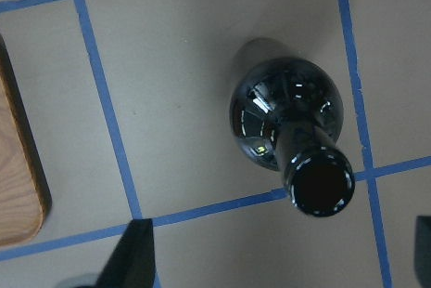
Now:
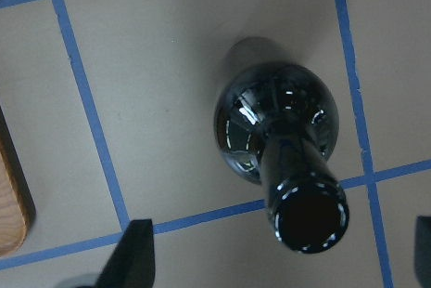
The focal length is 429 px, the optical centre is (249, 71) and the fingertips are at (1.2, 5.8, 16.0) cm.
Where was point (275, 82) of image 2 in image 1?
[286, 75]
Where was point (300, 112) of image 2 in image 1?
[310, 101]
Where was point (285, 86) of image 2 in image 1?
[294, 79]
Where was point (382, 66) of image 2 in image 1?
[382, 67]
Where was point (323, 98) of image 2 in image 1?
[330, 90]
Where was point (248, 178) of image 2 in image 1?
[261, 163]
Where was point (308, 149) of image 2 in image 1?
[318, 132]
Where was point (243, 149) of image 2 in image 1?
[257, 135]
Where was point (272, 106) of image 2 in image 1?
[284, 96]
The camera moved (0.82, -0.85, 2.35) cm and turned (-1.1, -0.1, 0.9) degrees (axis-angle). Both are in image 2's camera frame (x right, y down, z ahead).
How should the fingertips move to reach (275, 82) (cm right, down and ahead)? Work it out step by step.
In image 1: (286, 75)
Lens distortion: small
With the camera's turn undone = (286, 75) rotated by (1.1, 0.1, -0.9) degrees = (287, 66)
Parallax in y = 66 − 82 = -16 px
Pixels from centre = 66 − 71 = -5 px
Depth = (focal length × move down − pixels from centre × move ahead) / parallax = (429 × (-0.85) − (-5) × 2.35) / (-16) = (-364.65 − (-11.75)) / (-16) = -352.9 / (-16) = 22.1 cm
Right of the camera = (x − centre x) × depth / focal length = (275 − 249) × 22.1 / 429 = 1.3 cm
Down from the camera = (y − centre y) × depth / focal length = (82 − 71) × 22.1 / 429 = 0.6 cm
Offset = (right, down, depth) − fingertips = (1.3, 0.6, 22.1) − (1.2, 5.8, 16.0) = (0.1, -5.2, 6.1) cm
Between the fingers? no
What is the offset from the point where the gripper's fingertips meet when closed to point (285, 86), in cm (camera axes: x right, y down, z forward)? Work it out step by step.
In image 1: (294, 79)
Lens distortion: small
With the camera's turn undone = (294, 79) rotated by (1.1, 0.1, -0.9) degrees = (295, 70)
Parallax in y = 70 − 86 = -16 px
Pixels from centre = 70 − 71 = -1 px
Depth = (focal length × move down − pixels from centre × move ahead) / parallax = (429 × (-0.85) − (-1) × 2.35) / (-16) = (-364.65 − (-2.35)) / (-16) = -362.3 / (-16) = 22.6 cm
Right of the camera = (x − centre x) × depth / focal length = (285 − 249) × 22.6 / 429 = 1.9 cm
Down from the camera = (y − centre y) × depth / focal length = (86 − 71) × 22.6 / 429 = 0.8 cm
Offset = (right, down, depth) − fingertips = (1.9, 0.8, 22.6) − (1.2, 5.8, 16.0) = (0.7, -5.0, 6.6) cm
Between the fingers? no
